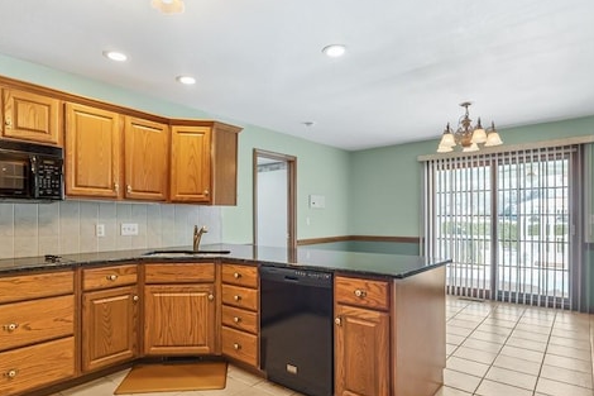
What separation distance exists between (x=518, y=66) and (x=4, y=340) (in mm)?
4144

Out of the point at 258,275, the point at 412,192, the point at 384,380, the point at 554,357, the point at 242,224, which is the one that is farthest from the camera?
the point at 412,192

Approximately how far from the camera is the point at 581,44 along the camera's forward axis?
2.72m

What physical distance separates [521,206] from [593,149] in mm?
962

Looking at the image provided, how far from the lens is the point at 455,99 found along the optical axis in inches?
149

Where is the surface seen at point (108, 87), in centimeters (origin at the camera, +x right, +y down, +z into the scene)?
(-174, -100, 321)

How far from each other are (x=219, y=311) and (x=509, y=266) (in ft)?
13.5

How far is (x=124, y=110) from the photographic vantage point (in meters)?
2.95

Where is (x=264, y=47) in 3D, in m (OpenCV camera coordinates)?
(-0.24, -1.07, 2.62)

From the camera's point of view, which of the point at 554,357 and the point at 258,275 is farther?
the point at 554,357

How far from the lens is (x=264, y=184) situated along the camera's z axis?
20.5ft

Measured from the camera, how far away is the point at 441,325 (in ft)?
8.37

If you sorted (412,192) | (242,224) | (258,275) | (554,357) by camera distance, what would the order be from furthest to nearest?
1. (412,192)
2. (242,224)
3. (554,357)
4. (258,275)

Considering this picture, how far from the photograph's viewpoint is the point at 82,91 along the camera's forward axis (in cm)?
302

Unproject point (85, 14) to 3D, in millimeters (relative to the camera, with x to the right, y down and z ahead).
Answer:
(-1281, -1098, 2133)

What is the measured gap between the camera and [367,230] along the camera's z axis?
626cm

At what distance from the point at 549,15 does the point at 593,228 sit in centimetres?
329

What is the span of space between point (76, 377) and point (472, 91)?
13.5ft

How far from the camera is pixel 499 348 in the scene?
10.6 feet

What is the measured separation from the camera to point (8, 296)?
6.56 ft

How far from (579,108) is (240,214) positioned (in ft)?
13.1

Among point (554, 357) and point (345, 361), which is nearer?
point (345, 361)

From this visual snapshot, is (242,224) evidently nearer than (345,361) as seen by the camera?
No
